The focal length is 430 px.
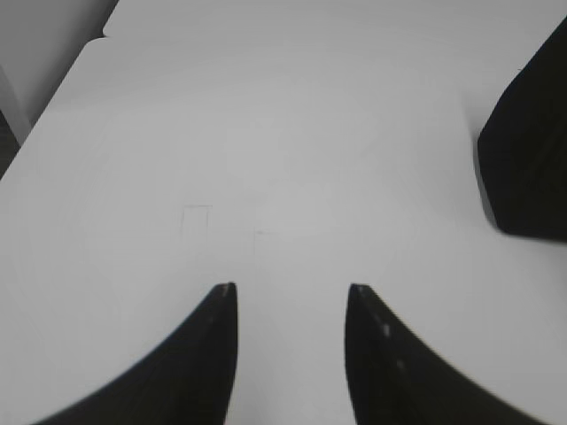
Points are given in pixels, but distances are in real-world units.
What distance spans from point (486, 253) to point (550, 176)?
0.07 m

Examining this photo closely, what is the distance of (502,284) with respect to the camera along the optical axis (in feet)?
1.01

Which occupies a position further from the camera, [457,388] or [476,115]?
[476,115]

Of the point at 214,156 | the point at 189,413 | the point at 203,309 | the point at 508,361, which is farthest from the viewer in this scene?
the point at 214,156

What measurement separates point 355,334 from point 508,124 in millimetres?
307

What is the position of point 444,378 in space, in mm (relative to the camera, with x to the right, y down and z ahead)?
(27, 31, 76)

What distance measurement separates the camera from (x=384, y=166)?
38.3cm

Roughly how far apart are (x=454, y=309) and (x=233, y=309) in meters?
0.23

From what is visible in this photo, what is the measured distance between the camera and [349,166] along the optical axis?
384 millimetres

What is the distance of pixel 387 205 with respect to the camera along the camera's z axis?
35.3 centimetres

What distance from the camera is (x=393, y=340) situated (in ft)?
0.29

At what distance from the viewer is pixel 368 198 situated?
358 millimetres

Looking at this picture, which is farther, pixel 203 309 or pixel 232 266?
pixel 232 266

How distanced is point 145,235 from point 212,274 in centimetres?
6.4

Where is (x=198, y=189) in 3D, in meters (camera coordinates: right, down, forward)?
(-0.073, -0.009, 0.363)

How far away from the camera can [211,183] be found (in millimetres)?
367

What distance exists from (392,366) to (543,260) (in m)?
0.30

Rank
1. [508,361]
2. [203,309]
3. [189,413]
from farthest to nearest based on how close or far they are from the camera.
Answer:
1. [508,361]
2. [203,309]
3. [189,413]

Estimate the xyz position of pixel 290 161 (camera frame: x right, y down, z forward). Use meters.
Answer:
(0.004, -0.035, 0.386)

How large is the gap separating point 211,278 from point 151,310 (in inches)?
1.73

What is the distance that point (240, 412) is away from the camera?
25.2 cm

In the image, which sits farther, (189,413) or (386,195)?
(386,195)

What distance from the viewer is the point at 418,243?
329 mm
